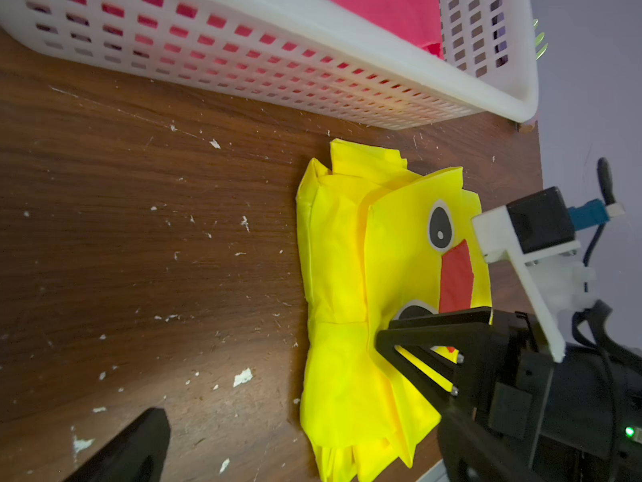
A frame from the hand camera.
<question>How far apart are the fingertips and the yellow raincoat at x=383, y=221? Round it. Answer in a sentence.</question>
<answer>The yellow raincoat at x=383, y=221 sits 16 cm from the gripper's fingertips.</answer>
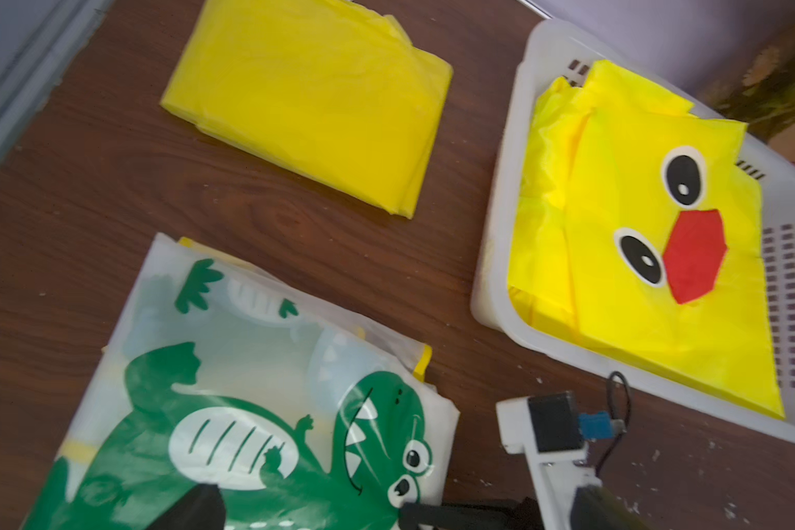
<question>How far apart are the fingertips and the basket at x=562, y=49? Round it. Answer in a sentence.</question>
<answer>The basket at x=562, y=49 sits 35 cm from the gripper's fingertips.</answer>
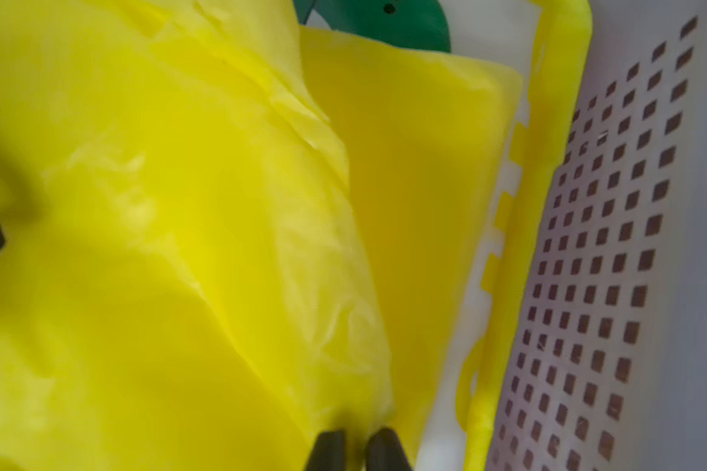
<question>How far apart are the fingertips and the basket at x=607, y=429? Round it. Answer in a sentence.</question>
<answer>The basket at x=607, y=429 sits 8 cm from the gripper's fingertips.</answer>
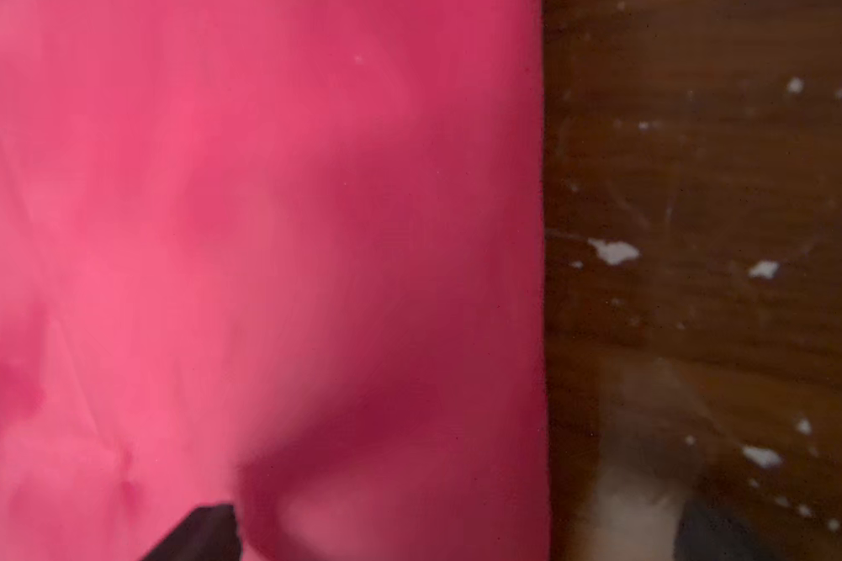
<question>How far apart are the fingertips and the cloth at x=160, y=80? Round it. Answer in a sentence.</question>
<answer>The cloth at x=160, y=80 sits 9 cm from the gripper's fingertips.</answer>
